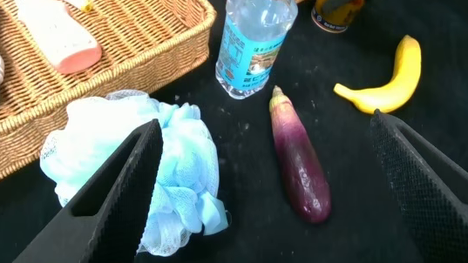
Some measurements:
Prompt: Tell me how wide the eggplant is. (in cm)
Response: Somewhere near 3.9 centimeters.

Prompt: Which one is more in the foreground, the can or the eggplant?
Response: It looks like the eggplant is nearer.

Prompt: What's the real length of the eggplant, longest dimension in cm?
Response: Probably 15.4 centimeters.

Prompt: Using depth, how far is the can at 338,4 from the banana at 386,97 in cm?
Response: Just about 14.0 centimeters.

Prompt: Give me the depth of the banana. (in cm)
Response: Estimated at 37.1 centimeters.

